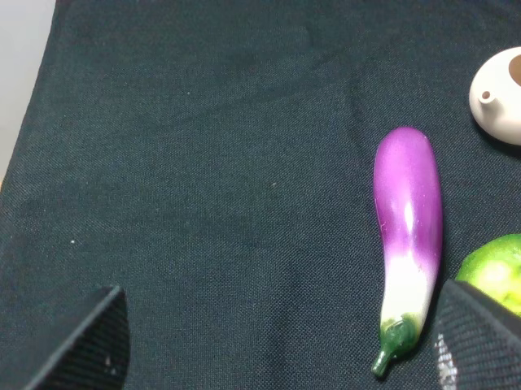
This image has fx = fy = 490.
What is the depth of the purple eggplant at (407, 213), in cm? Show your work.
Physical size ≈ 17.8 cm
Opposite edges: (406, 352), (408, 128)
Size in the image = √((408 - 406)² + (352 - 128)²) = 224 px
Depth = focal length · physical size / size in the image = 490 · 17.8 / 224 = 38.9 cm
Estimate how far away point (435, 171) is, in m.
0.388
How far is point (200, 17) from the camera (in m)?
0.536
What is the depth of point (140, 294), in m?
0.373
